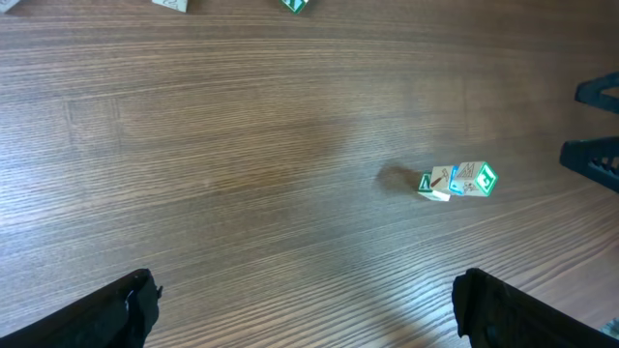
The arm's lateral step to align the jaws with the green-marked cube at pixel (476, 179) is 180 millimeters right.
The green-marked cube at pixel (476, 179) lies ahead of the gripper tips, along the gripper axis, by 231 millimeters.
